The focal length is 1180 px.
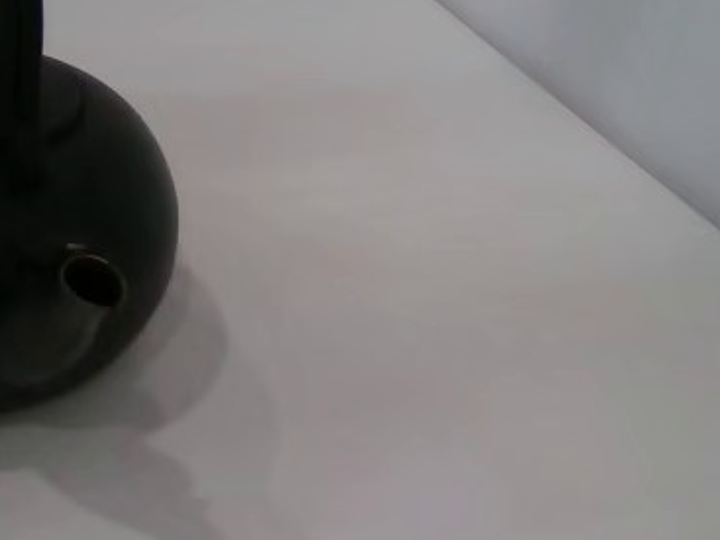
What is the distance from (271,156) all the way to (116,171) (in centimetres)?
17.4

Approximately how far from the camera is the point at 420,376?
0.392 metres

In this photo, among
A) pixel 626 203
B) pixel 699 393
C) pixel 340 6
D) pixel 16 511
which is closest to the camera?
pixel 16 511

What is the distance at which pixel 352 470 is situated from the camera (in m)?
0.352

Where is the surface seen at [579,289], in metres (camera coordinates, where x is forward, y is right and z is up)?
(0.449, 0.083, -0.007)

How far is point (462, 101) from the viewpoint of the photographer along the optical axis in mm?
573

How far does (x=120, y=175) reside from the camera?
33.3 centimetres

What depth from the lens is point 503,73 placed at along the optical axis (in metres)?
0.606

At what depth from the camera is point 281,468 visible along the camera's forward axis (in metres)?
0.348

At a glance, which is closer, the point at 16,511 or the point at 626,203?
the point at 16,511

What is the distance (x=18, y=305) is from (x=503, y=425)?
0.525 feet

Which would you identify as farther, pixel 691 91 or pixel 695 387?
pixel 691 91

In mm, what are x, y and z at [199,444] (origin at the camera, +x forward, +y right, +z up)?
(352, -47, -51)

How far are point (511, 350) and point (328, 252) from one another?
0.080 m

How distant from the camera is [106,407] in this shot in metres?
0.360

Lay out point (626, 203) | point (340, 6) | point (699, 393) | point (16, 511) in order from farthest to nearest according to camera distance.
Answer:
1. point (340, 6)
2. point (626, 203)
3. point (699, 393)
4. point (16, 511)

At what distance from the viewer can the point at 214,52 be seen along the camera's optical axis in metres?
0.584

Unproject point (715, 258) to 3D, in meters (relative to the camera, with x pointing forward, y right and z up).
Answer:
(0.481, 0.142, 0.005)

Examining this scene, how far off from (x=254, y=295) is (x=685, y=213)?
0.657 feet

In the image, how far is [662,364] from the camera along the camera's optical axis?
1.366 ft

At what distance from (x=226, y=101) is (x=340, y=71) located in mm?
70

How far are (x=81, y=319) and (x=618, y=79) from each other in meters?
0.349

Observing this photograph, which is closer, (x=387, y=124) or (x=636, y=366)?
(x=636, y=366)
